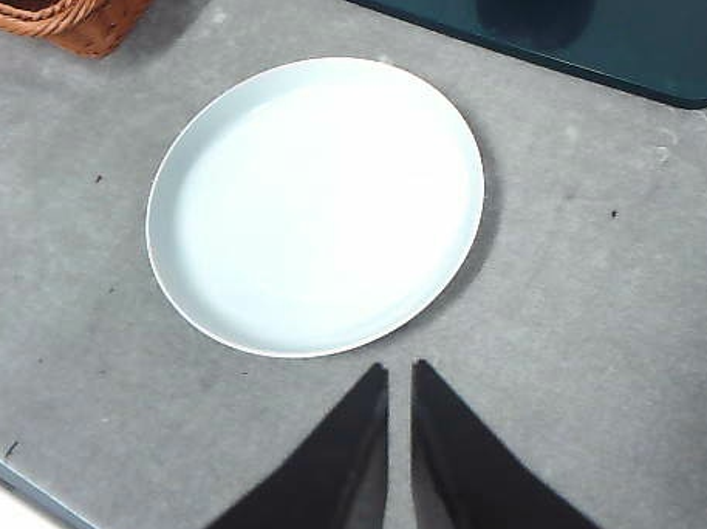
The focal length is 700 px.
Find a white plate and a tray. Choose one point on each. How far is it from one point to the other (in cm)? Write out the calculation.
White plate: at (313, 209), depth ≈ 38.8 cm
Tray: at (656, 19), depth ≈ 42.0 cm
Gap in the image plane ≈ 23.2 cm
Depth gap = 42.0 - 38.8 = 3.2 cm
Straight-line distance = √(gap in the image plane² + depth gap²) = √(23.2² + 3.2²) = 23.4 cm
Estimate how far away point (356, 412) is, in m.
0.10
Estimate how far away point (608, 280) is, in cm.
35.1
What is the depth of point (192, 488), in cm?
33.0
